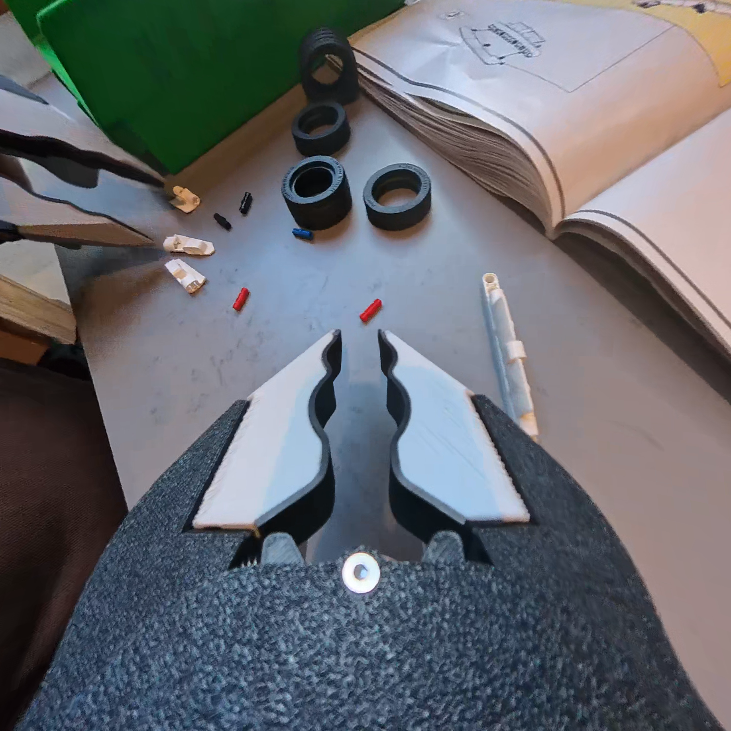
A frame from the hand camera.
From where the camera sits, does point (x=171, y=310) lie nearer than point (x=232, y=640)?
nope
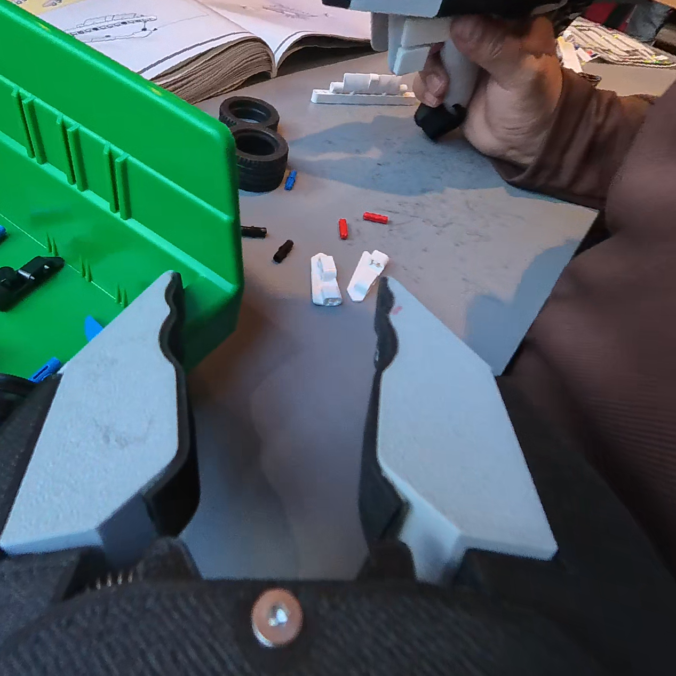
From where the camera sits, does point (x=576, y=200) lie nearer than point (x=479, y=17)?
nope
